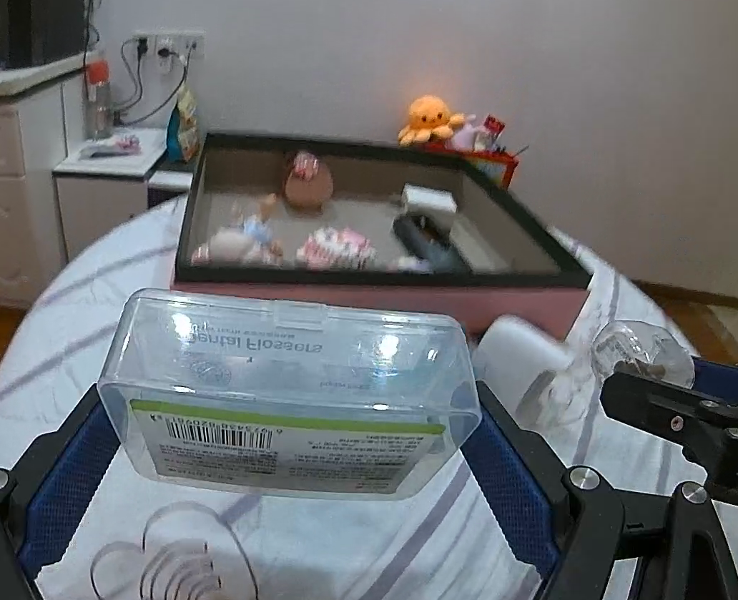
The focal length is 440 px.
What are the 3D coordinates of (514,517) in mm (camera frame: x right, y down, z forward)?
(33, 46, 83)

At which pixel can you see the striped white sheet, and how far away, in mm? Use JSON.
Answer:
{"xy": [365, 581], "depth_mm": 154}

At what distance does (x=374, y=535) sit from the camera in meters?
0.17

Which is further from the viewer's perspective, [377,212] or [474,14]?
[474,14]

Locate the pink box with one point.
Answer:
(365,298)

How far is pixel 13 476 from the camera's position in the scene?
0.06 m

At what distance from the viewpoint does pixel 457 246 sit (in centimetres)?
36.9

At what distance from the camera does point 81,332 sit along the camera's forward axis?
0.709 feet

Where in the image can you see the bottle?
(638, 350)

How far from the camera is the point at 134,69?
1.16 metres

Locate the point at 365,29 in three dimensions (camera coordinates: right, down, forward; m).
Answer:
(0.024, -0.857, 1.224)

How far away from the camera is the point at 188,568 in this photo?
0.452 feet

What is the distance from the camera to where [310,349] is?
0.10 meters

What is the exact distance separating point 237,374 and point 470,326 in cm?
21.1

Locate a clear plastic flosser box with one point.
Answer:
[288, 367]

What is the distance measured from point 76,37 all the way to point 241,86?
584mm

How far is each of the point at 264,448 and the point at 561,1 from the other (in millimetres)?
1725

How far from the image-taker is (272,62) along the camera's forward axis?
124.6cm

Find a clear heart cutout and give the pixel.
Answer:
[181, 581]

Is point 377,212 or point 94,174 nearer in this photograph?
point 377,212

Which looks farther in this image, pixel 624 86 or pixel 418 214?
pixel 624 86

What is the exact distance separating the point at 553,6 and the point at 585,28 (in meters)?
0.16
